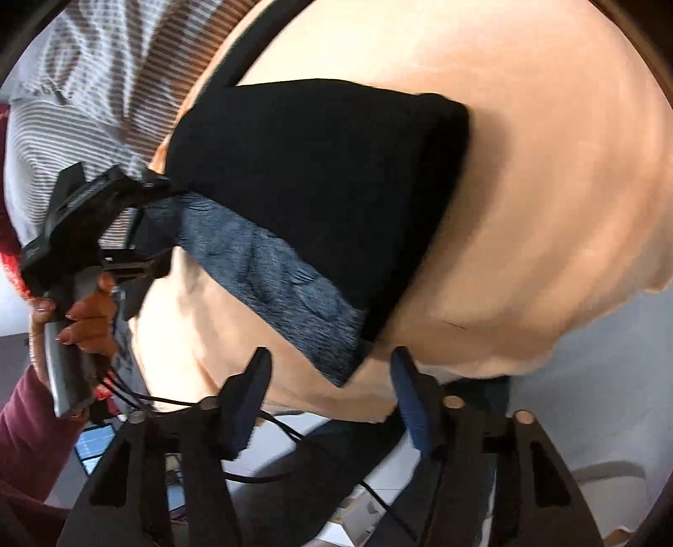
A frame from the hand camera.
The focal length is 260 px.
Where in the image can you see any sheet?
column 547, row 211
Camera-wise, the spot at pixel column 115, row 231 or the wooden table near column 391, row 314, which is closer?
not visible
